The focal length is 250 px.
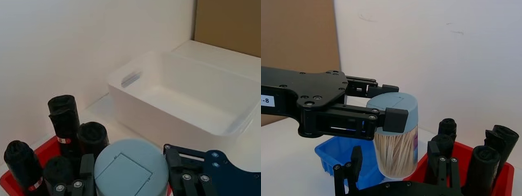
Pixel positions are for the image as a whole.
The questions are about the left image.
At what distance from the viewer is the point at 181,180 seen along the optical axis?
163mm

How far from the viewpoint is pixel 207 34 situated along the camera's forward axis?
2.793 feet

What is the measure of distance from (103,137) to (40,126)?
10.26 inches

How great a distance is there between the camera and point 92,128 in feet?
1.230

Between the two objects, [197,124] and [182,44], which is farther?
[182,44]

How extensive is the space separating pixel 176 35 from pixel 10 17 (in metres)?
0.577

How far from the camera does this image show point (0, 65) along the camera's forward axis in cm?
44.0

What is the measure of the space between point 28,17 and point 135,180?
391 mm

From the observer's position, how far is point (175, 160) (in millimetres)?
172

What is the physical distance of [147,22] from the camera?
2.348 ft

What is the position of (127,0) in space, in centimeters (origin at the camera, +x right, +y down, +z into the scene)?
(-0.8, -24.4, 62.1)

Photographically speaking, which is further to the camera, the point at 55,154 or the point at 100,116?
the point at 100,116

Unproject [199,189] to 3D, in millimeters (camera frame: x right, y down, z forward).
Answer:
(41, 55, 159)

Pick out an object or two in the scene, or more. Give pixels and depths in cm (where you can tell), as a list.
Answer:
- pale blue-grey lid [131,179]: 16.6 cm
- white box [184,114]

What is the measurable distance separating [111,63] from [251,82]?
334 millimetres

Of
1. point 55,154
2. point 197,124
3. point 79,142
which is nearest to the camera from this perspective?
point 79,142

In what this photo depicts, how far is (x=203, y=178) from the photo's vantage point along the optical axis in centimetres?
16.0

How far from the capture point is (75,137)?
1.478 ft
